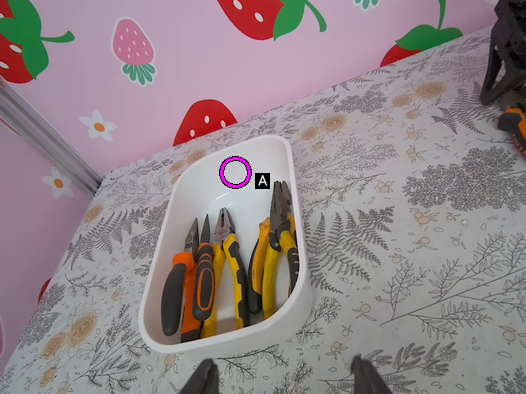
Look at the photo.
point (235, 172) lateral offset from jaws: Left: 80 millimeters
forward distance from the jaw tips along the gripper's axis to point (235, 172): 311 millimeters
